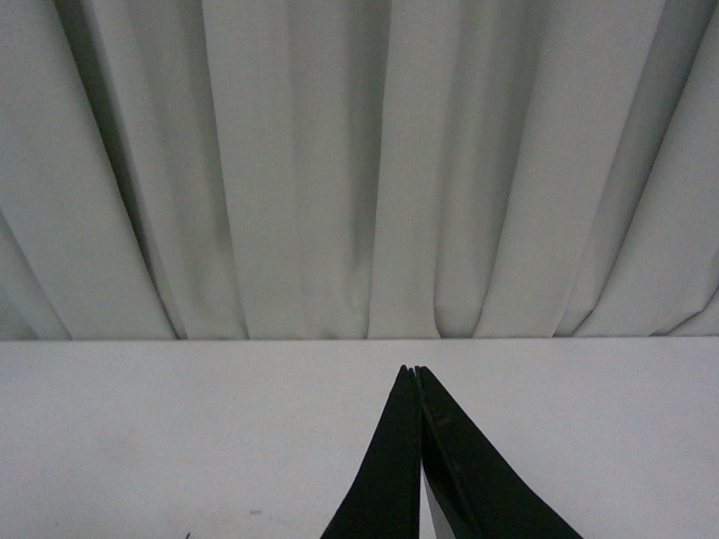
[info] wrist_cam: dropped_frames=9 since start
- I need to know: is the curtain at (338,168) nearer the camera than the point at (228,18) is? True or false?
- false
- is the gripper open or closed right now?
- the gripper looks closed, with its fingertips together.
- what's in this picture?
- a robot gripper with dark, pointed fingers is over a mostly bare white surface, with a pale grey curtain hanging behind it.
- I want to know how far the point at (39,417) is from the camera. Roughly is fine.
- about 46 cm
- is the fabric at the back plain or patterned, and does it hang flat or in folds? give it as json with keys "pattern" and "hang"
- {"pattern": "plain", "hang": "folds"}
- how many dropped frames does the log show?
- the log shows 9 dropped frames.
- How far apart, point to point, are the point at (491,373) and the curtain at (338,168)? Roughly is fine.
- about 29 cm
